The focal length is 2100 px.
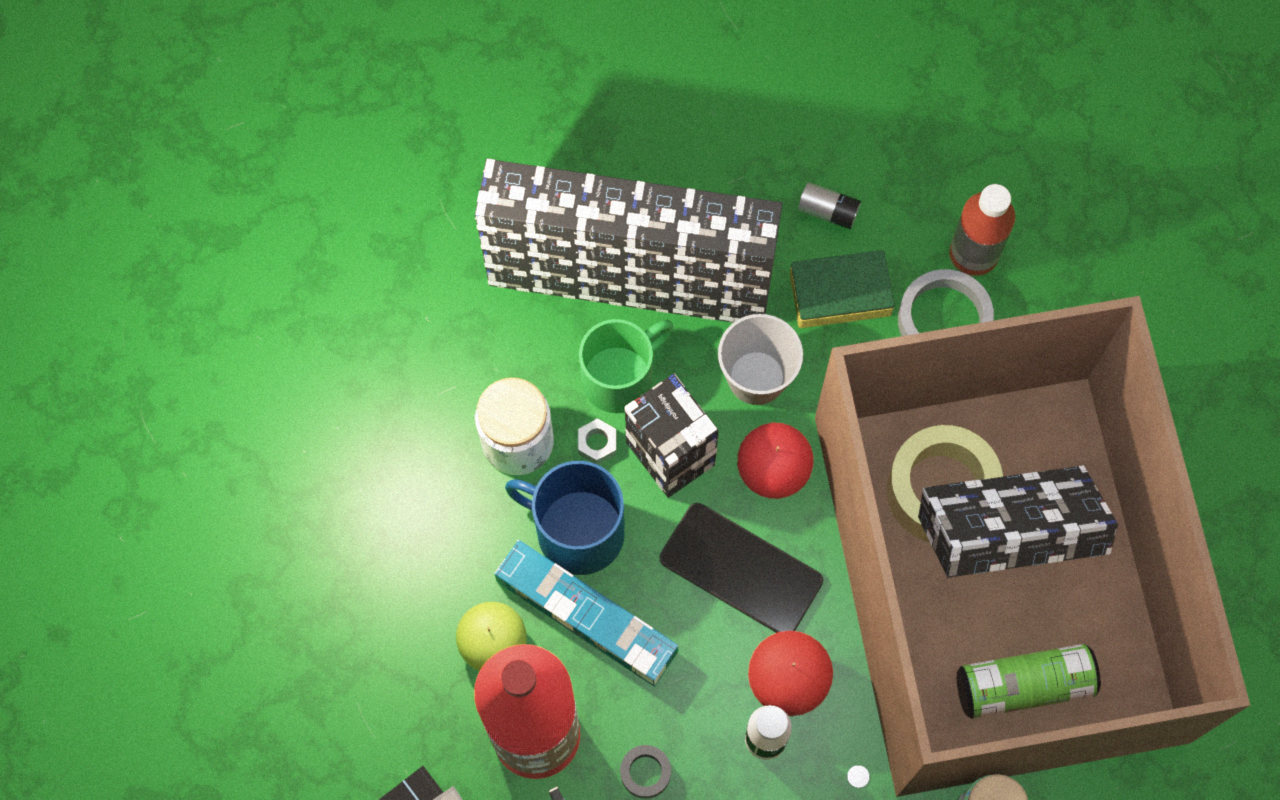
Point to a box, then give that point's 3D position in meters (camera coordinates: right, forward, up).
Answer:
(586, 613), at (-0.054, 2.101, -0.214)

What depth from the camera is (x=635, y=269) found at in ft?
7.01

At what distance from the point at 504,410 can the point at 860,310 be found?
0.40 meters

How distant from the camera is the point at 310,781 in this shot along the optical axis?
2086mm

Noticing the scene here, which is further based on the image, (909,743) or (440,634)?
(440,634)

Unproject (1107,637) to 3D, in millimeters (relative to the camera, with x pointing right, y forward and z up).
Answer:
(473, 2126, -241)

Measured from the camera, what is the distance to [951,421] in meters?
2.20

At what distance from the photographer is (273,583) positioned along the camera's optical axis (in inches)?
84.62

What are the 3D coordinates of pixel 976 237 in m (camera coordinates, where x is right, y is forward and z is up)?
(0.346, 2.161, 0.167)

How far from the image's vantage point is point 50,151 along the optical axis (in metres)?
2.30

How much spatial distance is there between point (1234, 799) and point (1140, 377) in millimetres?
434

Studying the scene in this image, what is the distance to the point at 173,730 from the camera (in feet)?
6.90

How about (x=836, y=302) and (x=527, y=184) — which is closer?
(x=527, y=184)

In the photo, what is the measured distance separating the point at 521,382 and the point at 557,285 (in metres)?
0.16

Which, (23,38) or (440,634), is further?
(23,38)

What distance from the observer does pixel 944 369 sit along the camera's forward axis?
209.1 centimetres

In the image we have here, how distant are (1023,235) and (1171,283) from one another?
165mm

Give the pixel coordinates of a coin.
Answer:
(858, 776)

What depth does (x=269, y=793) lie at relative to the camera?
208.3cm
